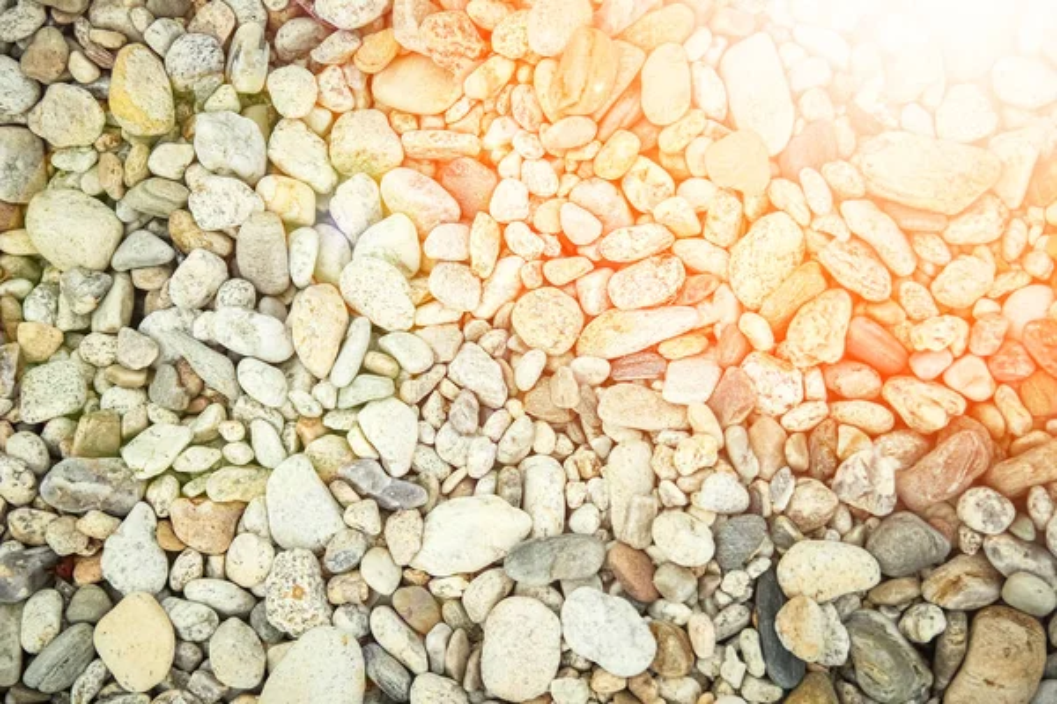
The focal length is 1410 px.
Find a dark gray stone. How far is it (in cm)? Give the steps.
Position in the image: (768, 634)
Opposite edges: (761, 574), (786, 689)
Size in the image = √((786 − 761)² + (689 − 574)²) = 118 px
Physical size ≈ 4.5 cm
Depth = focal length × physical size / size in the image = 1410 × 4.5 / 118 = 53.8 cm
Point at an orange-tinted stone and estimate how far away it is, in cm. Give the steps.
Position in the image: (945, 470)
Opposite edges: (901, 498), (989, 440)
Size in the image = √((989 − 901)² + (498 − 440)²) = 105 px
Physical size ≈ 4.1 cm
Depth = focal length × physical size / size in the image = 1410 × 4.1 / 105 = 55.1 cm
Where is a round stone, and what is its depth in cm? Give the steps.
Position in the image: (136, 643)
Opposite edges: (133, 594), (140, 690)
Size in the image = √((140 − 133)² + (690 − 594)²) = 96 px
Physical size ≈ 3.8 cm
Depth = focal length × physical size / size in the image = 1410 × 3.8 / 96 = 55.8 cm
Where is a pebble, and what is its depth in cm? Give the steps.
Position in the image: (925, 171)
Opposite edges: (855, 161), (996, 180)
Size in the image = √((996 − 855)² + (180 − 161)²) = 142 px
Physical size ≈ 5.7 cm
Depth = focal length × physical size / size in the image = 1410 × 5.7 / 142 = 56.6 cm
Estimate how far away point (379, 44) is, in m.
0.606
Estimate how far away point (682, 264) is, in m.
0.587
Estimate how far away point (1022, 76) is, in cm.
56.2
